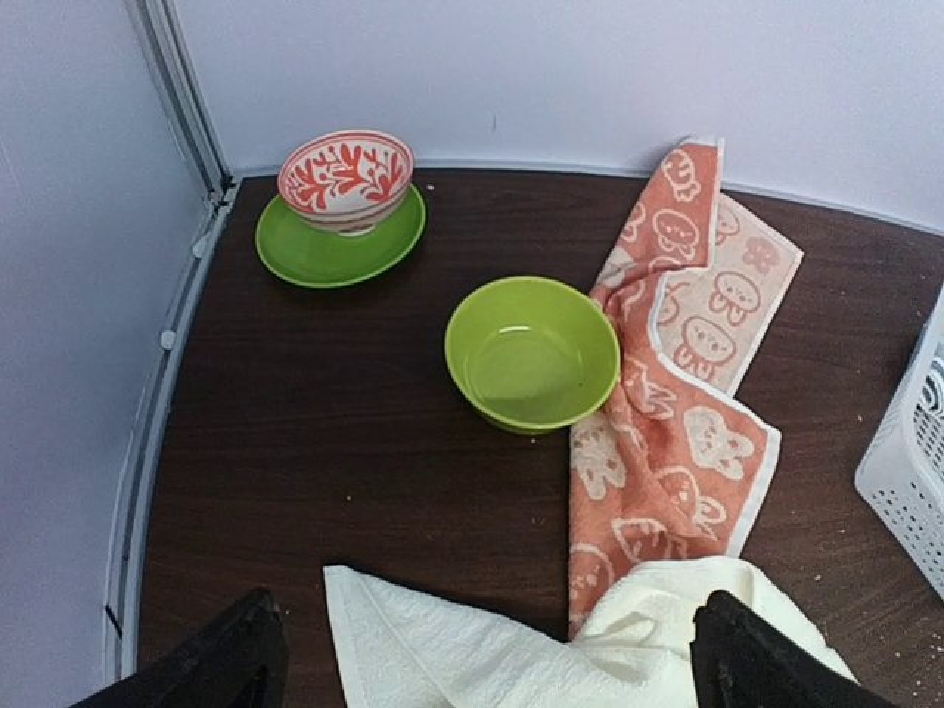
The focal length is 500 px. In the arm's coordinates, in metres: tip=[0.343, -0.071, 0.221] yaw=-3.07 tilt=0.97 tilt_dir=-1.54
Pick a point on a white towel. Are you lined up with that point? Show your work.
White towel: pixel (418, 649)
Going straight down, the gripper lands at: (465, 634)
Error right in the picture ≈ -0.027 m
Error up in the picture ≈ -0.009 m
Picture right, in the arm's axes = (cos(yaw), sin(yaw)) = (cos(-3.07), sin(-3.07)) = (-0.997, -0.072)
Picture up, in the arm's axes = (-sin(yaw), cos(yaw)) = (0.072, -0.997)
Move = error right × picture right + error up × picture up = -0.027 × (-0.997, -0.072) + (-0.009) × (0.072, -0.997) = (0.026, 0.011) m
Target = tip + move = (0.343, -0.071) + (0.026, 0.011) = (0.369, -0.060) m
Length of the move = √(0.026² + 0.011²) = 0.028 m
Lined up (within 0.02 m)? 0.028 ≥ 0.02, so no
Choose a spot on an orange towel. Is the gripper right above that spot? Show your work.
Orange towel: pixel (673, 463)
Going straight down, the gripper lands at: (465, 634)
Error right in the picture ≈ 0.139 m
Error up in the picture ≈ 0.109 m
Picture right, in the arm's axes = (cos(yaw), sin(yaw)) = (cos(-3.07), sin(-3.07)) = (-0.997, -0.072)
Picture up, in the arm's axes = (-sin(yaw), cos(yaw)) = (0.072, -0.997)
Move = error right × picture right + error up × picture up = 0.139 × (-0.997, -0.072) + 0.109 × (0.072, -0.997) = (-0.131, -0.119) m
Target = tip + move = (0.343, -0.071) + (-0.131, -0.119) = (0.212, -0.190) m
Length of the move = √((-0.131)² + (-0.119)²) = 0.177 m
Lined up (within 0.02 m)? 0.177 ≥ 0.02, so no
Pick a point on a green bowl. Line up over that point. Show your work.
Green bowl: pixel (533, 350)
Going straight down, the gripper lands at: (465, 634)
Error right in the picture ≈ 0.043 m
Error up in the picture ≈ 0.193 m
Picture right, in the arm's axes = (cos(yaw), sin(yaw)) = (cos(-3.07), sin(-3.07)) = (-0.997, -0.072)
Picture up, in the arm's axes = (-sin(yaw), cos(yaw)) = (0.072, -0.997)
Move = error right × picture right + error up × picture up = 0.043 × (-0.997, -0.072) + 0.193 × (0.072, -0.997) = (-0.029, -0.196) m
Target = tip + move = (0.343, -0.071) + (-0.029, -0.196) = (0.314, -0.267) m
Length of the move = √((-0.029)² + (-0.196)²) = 0.198 m
Already lined up (within 0.02 m)? 0.198 ≥ 0.02, so no
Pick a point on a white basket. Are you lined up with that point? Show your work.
White basket: pixel (900, 475)
Going straight down, the gripper lands at: (465, 634)
Error right in the picture ≈ 0.309 m
Error up in the picture ≈ 0.073 m
Picture right, in the arm's axes = (cos(yaw), sin(yaw)) = (cos(-3.07), sin(-3.07)) = (-0.997, -0.072)
Picture up, in the arm's axes = (-sin(yaw), cos(yaw)) = (0.072, -0.997)
Move = error right × picture right + error up × picture up = 0.309 × (-0.997, -0.072) + 0.073 × (0.072, -0.997) = (-0.303, -0.095) m
Target = tip + move = (0.343, -0.071) + (-0.303, -0.095) = (0.040, -0.166) m
Length of the move = √((-0.303)² + (-0.095)²) = 0.318 m
Lined up (within 0.02 m)? 0.318 ≥ 0.02, so no
